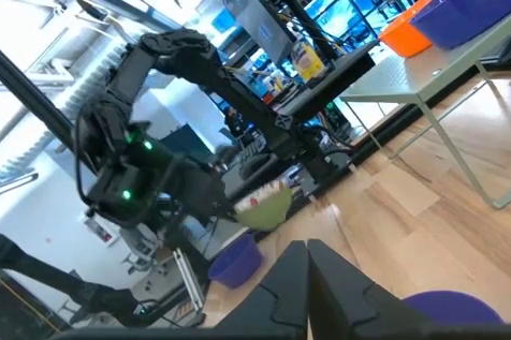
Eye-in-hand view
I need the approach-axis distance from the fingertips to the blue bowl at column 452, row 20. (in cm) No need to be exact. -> About 29 cm.
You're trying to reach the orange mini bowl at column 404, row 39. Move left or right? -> Right.
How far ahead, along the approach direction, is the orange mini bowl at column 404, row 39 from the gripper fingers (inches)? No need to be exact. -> About 16 in.
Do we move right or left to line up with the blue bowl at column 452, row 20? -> Right.
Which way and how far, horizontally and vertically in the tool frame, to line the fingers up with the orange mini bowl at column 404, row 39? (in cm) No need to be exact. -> 16 cm to the right, then 9 cm up.
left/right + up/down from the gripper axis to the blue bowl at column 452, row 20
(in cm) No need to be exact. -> 17 cm to the right, then 10 cm up.
